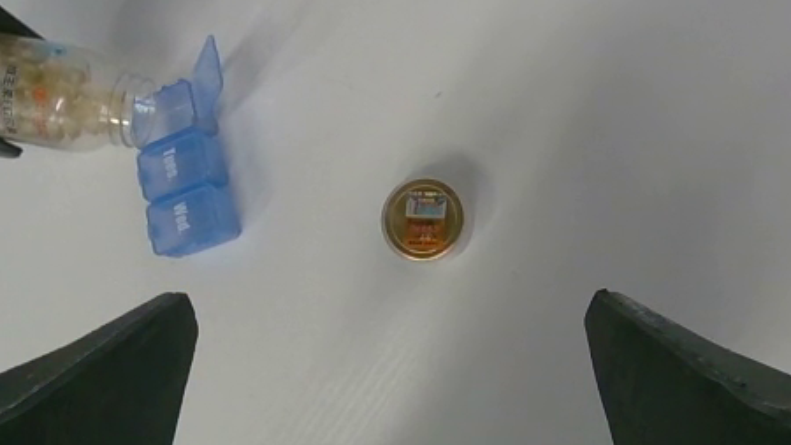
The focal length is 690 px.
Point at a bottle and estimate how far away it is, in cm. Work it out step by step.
Pixel: (21, 88)
Edges: (28, 141), (49, 43)
Apparent span = √((49 − 28)² + (141 − 43)²) = 100 px
Actual span ≈ 4.7 cm
Depth = focal length × actual span / apparent span = 690 × 4.7 / 100 = 32.4 cm
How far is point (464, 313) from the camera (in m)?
0.306
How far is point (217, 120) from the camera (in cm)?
36.1
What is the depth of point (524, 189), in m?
0.305
